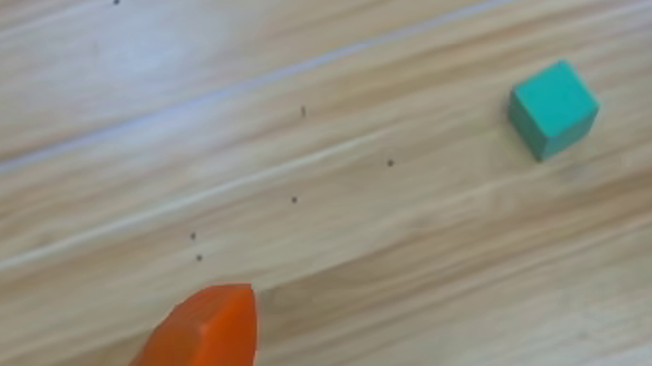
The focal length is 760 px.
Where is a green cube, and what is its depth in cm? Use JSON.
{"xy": [555, 108], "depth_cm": 46.2}
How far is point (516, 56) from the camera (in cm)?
51.6
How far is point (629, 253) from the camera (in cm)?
48.0
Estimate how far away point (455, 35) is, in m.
0.52
